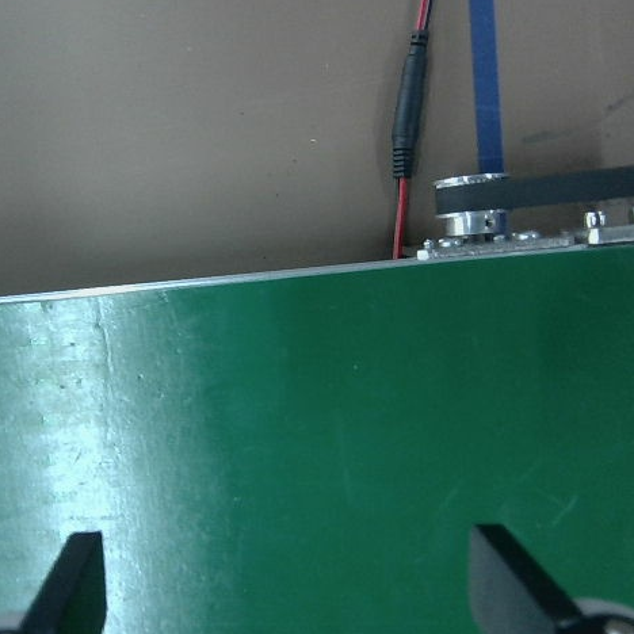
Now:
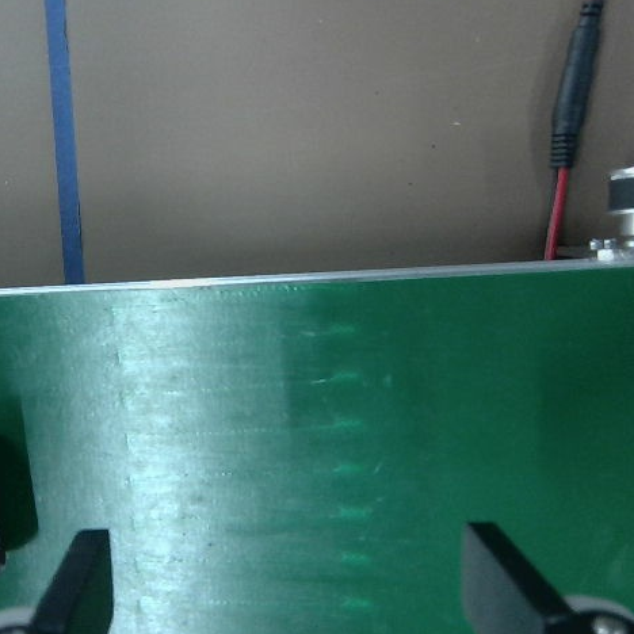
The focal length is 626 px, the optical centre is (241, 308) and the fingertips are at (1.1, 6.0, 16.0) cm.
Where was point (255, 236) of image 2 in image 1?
[142, 247]
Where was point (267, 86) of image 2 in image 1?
[144, 107]
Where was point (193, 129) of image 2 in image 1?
[78, 149]
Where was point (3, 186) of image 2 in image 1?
out of view
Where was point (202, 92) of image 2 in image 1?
[85, 115]
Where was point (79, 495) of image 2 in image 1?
[9, 497]
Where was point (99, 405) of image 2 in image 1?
[17, 412]
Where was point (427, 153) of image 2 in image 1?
[290, 167]
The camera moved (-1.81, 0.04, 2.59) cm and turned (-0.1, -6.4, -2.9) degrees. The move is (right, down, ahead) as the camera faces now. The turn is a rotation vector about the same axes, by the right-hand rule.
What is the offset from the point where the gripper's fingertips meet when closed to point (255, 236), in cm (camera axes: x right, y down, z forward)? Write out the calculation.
In image 1: (142, 247)
Lens distortion: small
Corrected for the turn = (142, 247) rotated by (0.1, 6.4, 2.9) degrees = (216, 243)
Parallax in x = 216 − 255 = -39 px
Pixels from centre = 216 − 241 = -25 px
Depth = (focal length × move right − pixels from centre × move ahead) / parallax = (626 × (-1.81) − (-25) × 2.59) / (-39) = (-1133.06 − (-64.75)) / (-39) = -1068.31 / (-39) = 27.4 cm
Right of the camera = (x − centre x) × depth / focal length = (255 − 241) × 27.4 / 626 = 0.6 cm
Down from the camera = (y − centre y) × depth / focal length = (236 − 308) × 27.4 / 626 = -3.2 cm
From the fingertips = (right, down, depth) − fingertips = (0.6, -3.2, 27.4) − (1.1, 6.0, 16.0) = (-0.5, -9.2, 11.4) cm
Between the fingers? no
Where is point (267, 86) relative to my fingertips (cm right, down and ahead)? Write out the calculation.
In image 1: (144, 107)
Lens distortion: small
Corrected for the turn = (144, 107) rotated by (0.1, 6.4, 2.9) degrees = (225, 105)
Parallax in x = 225 − 267 = -42 px
Pixels from centre = 225 − 241 = -16 px
Depth = (focal length × move right − pixels from centre × move ahead) / parallax = (626 × (-1.81) − (-16) × 2.59) / (-42) = (-1133.06 − (-41.44)) / (-42) = -1091.62 / (-42) = 26.0 cm
Right of the camera = (x − centre x) × depth / focal length = (267 − 241) × 26.0 / 626 = 1.1 cm
Down from the camera = (y − centre y) × depth / focal length = (86 − 308) × 26.0 / 626 = -9.2 cm
From the fingertips = (right, down, depth) − fingertips = (1.1, -9.2, 26.0) − (1.1, 6.0, 16.0) = (0.0, -15.2, 10.0) cm
Between the fingers? no
